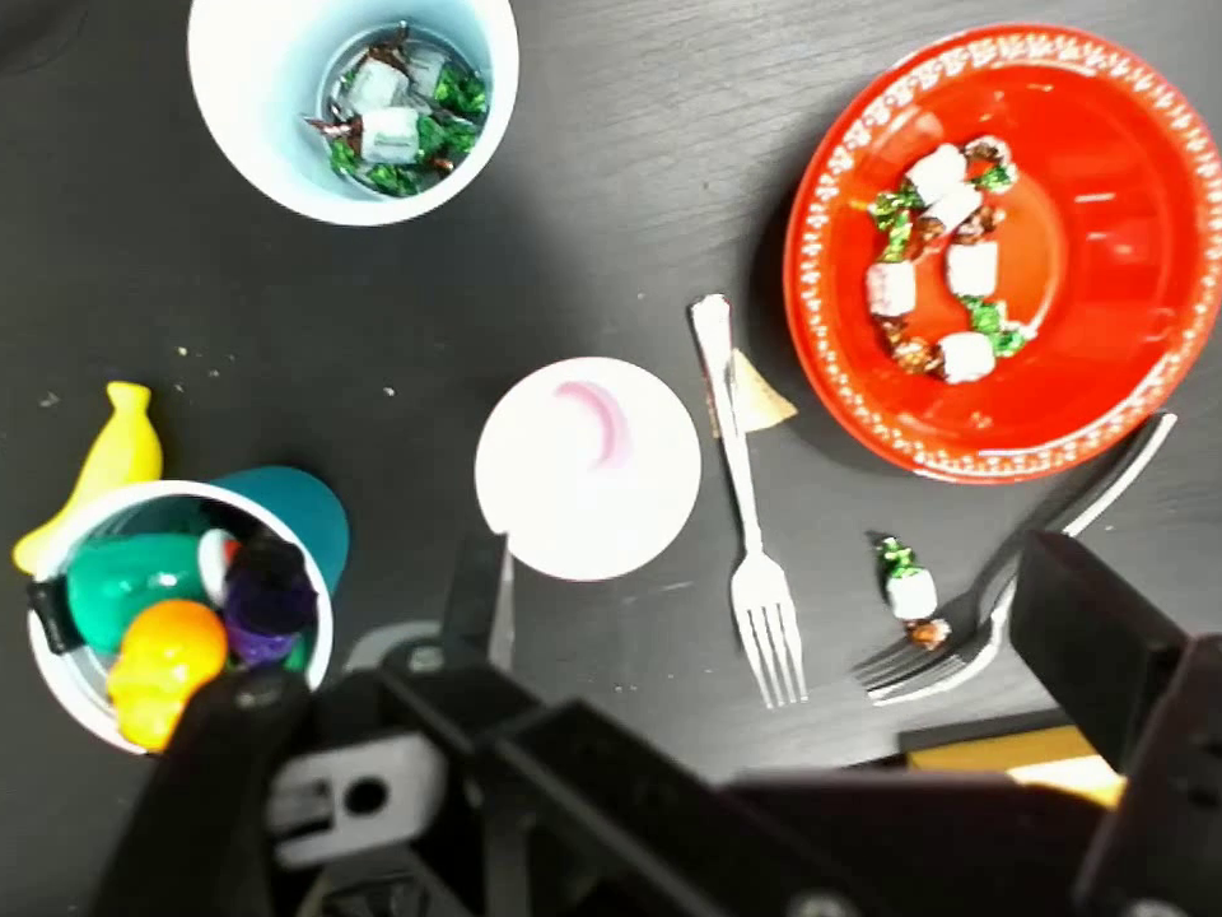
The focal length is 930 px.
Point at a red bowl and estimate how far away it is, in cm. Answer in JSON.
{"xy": [1116, 231], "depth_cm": 39.5}
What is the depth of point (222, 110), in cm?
27.9
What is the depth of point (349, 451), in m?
0.419
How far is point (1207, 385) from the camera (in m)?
0.438
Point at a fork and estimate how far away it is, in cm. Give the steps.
Location: (760, 594)
Opposite edges: (698, 302), (784, 703)
Span in the image = √((784 − 698)² + (703 − 302)²) = 410 px
Actual span ≈ 19.9 cm
Depth = focal length × actual span ÷ span in the image = 930 × 19.9 ÷ 410 = 45.1 cm
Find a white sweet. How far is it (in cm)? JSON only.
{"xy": [890, 275], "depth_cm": 39.6}
